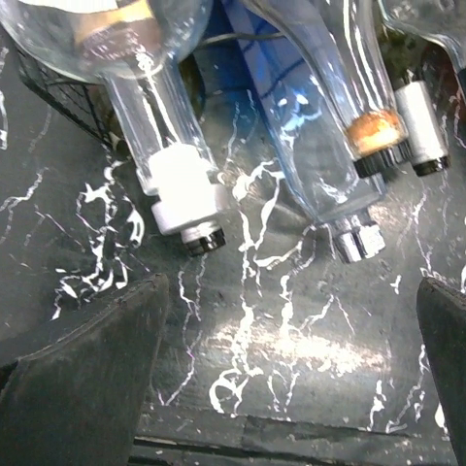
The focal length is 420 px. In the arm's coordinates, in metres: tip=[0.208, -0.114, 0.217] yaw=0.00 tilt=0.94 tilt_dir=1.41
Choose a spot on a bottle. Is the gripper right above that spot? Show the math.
Bottle: pixel (334, 196)
Spot straight below the gripper: (240, 268)
Error right in the picture ≈ 0.053 m
Error up in the picture ≈ 0.050 m
Picture right, in the arm's axes = (cos(yaw), sin(yaw)) = (cos(0.00), sin(0.00)) = (1.000, 0.000)
Picture up, in the arm's axes = (-sin(yaw), cos(yaw)) = (0.000, 1.000)
Move = error right · picture right + error up · picture up = 0.053 · (1.000, 0.000) + 0.050 · (0.000, 1.000) = (0.053, 0.050) m
Goal = tip + move = (0.208, -0.114) + (0.053, 0.050) = (0.261, -0.064) m
Length of the move = √(0.053² + 0.050²) = 0.073 m
Lined up (within 0.02 m)? 0.073 ≥ 0.02, so no
